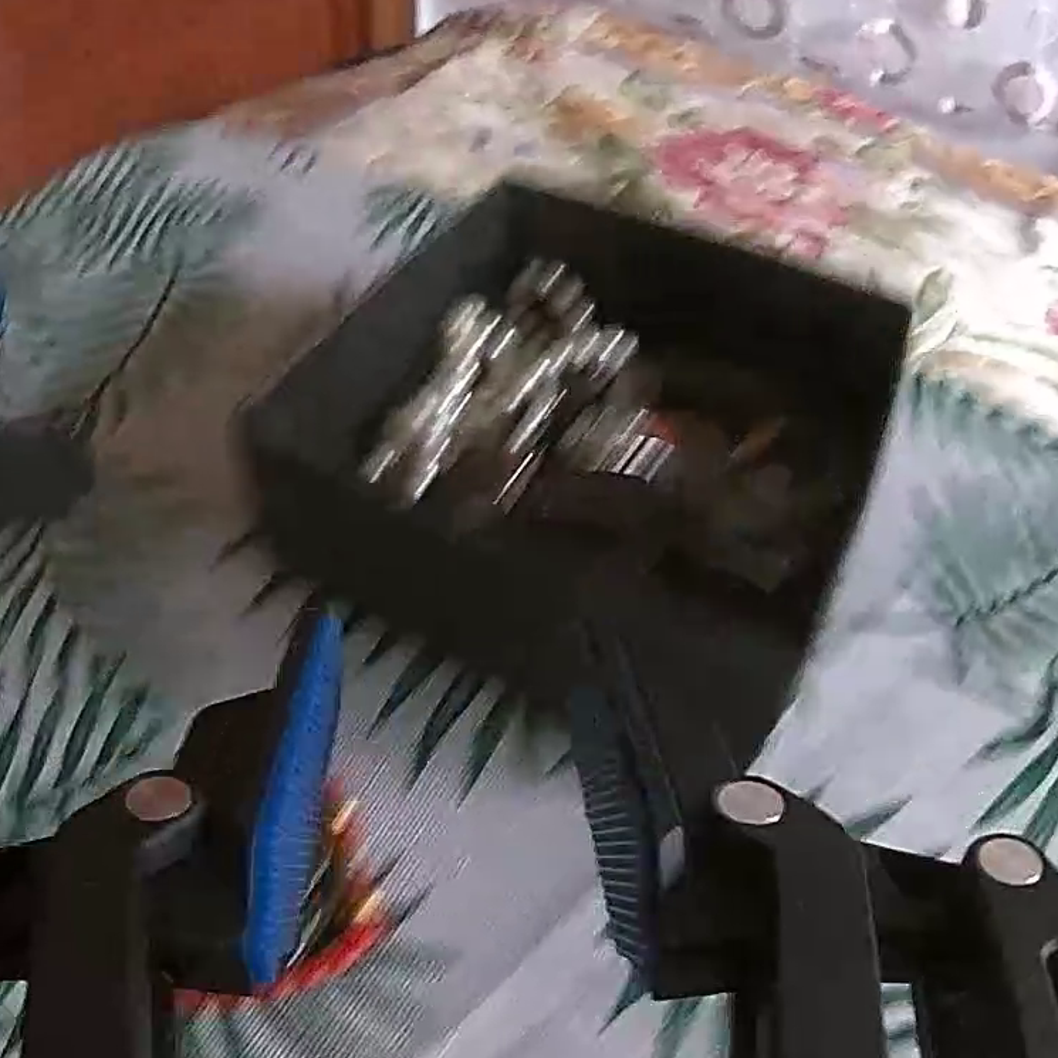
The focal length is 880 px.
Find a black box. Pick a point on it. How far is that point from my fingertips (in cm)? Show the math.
Where the fingertips would meet: at (460, 658), depth ≈ 12.9 cm
Black box: at (509, 591), depth ≈ 16.4 cm
Forward = object depth - fingertip depth = 16.4 - 12.9 = 3.5 cm
Right of the fingertips ≈ 1.0 cm
Down from the fingertips ≈ -0.3 cm
Straight-line distance = √(forward² + right² + down²) = √(3.5² + 1.0² + (-0.3)²) = 3.7 cm
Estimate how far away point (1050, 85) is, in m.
1.462
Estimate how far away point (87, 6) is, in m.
0.871
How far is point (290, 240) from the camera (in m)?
0.340
